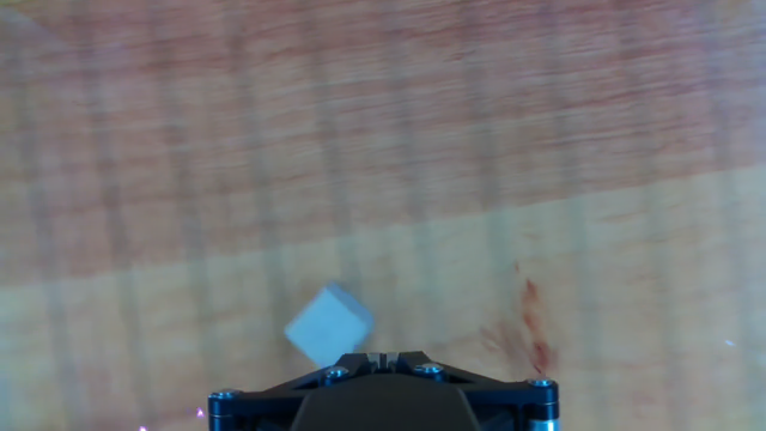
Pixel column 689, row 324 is 0.000 m above the table.
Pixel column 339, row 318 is 0.022 m above the table.
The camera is 0.286 m above the table.
